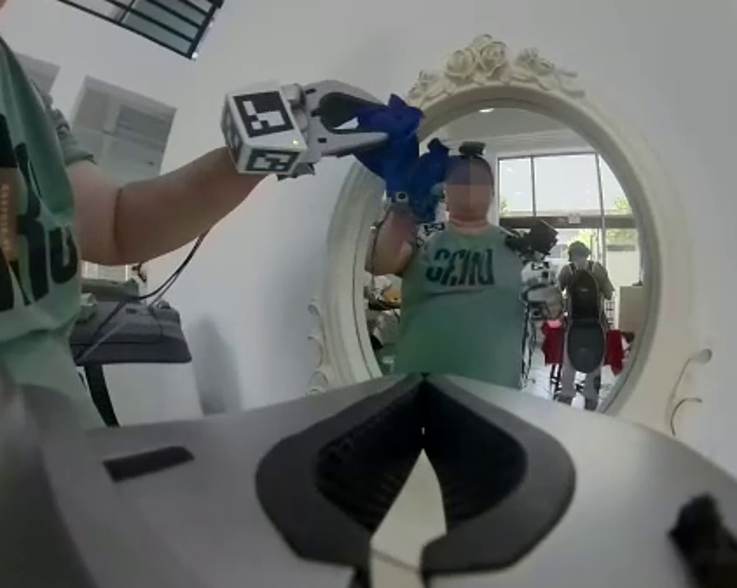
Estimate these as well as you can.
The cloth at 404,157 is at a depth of 0.344 metres.
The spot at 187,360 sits 0.692 metres from the camera.
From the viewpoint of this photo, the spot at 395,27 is 0.365 metres away.
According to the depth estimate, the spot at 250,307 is 0.691 metres from the camera.
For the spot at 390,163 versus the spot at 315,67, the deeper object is the spot at 315,67.
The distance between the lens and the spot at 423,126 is 0.367 metres.
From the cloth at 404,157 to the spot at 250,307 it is 0.549 metres.
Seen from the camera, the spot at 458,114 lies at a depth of 0.338 metres.
